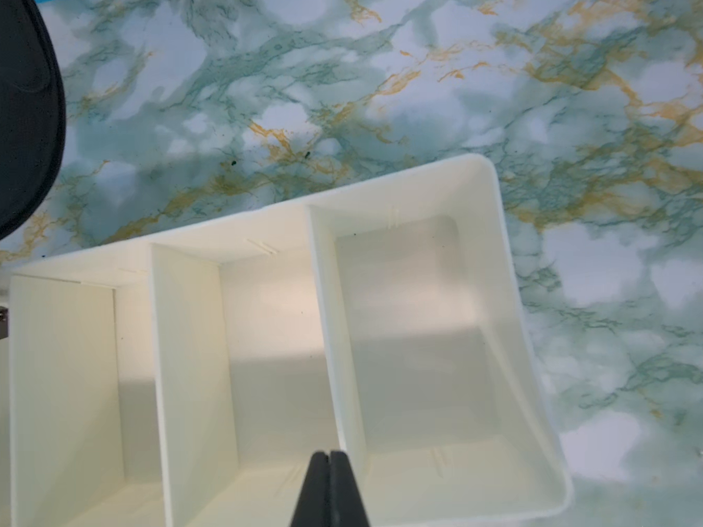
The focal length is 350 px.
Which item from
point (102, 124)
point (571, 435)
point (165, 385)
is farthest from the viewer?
point (102, 124)

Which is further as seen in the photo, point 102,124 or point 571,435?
point 102,124

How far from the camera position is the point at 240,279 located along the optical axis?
200 millimetres

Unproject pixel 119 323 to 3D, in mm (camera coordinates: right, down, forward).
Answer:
(-144, 35, 203)

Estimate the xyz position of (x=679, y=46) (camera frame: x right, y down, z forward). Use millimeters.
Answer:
(180, -112, 215)

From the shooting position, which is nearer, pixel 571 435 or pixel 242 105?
pixel 571 435

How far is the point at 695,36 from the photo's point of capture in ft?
0.706

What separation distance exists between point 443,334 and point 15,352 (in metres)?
0.204

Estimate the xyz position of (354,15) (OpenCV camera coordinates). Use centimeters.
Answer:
(0.1, -15.0, 23.2)

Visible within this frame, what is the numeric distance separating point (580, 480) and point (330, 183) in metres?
0.195

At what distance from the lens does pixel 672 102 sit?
0.689 feet

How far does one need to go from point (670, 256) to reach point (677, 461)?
94 mm

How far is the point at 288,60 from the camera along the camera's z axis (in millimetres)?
231

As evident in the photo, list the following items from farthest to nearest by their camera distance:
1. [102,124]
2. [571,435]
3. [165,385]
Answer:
[102,124], [571,435], [165,385]

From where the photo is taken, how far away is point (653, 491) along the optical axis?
17.8cm

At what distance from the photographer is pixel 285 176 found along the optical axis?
0.218 meters

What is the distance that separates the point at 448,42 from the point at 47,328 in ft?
0.883

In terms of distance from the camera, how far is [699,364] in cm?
18.7

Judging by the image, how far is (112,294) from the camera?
0.202 m

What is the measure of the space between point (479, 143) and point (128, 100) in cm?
23.5

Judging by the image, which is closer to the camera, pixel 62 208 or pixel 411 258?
pixel 411 258

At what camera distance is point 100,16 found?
24.8 centimetres

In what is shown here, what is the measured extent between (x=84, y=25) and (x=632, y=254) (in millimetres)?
385
